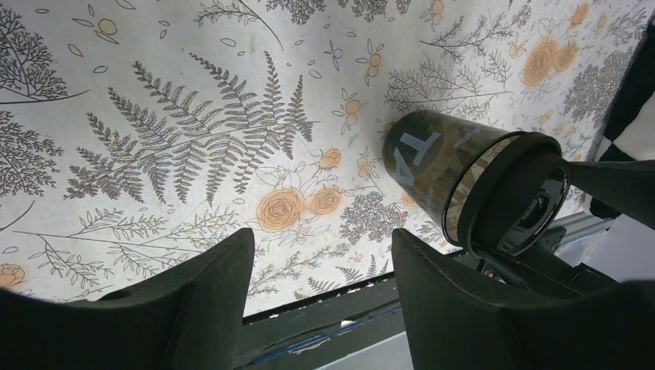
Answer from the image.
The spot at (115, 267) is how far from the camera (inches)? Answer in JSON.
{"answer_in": 8.9}
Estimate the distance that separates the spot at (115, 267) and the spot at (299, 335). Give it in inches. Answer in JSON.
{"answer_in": 8.1}
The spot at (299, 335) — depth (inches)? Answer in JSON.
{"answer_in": 14.2}
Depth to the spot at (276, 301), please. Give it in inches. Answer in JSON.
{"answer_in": 12.5}
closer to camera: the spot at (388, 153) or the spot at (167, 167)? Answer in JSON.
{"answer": "spot at (167, 167)"}
